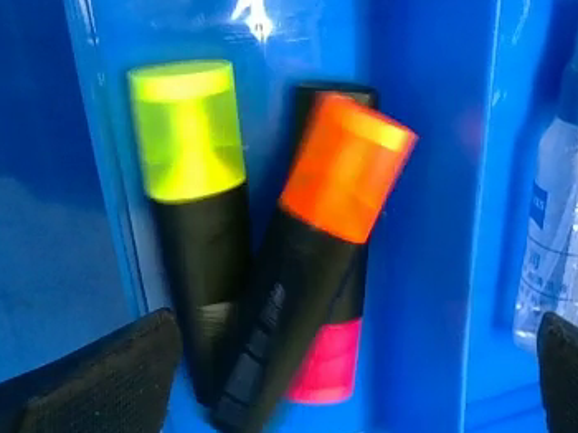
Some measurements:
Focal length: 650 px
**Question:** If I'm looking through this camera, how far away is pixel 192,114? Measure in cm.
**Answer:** 16.8 cm

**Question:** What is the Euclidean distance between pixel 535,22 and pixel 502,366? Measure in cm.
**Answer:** 13.8 cm

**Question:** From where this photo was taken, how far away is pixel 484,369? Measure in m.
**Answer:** 0.257 m

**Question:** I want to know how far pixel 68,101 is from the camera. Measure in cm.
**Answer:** 17.9 cm

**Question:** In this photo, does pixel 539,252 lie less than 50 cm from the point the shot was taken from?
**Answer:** yes

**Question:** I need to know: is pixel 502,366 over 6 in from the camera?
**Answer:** yes

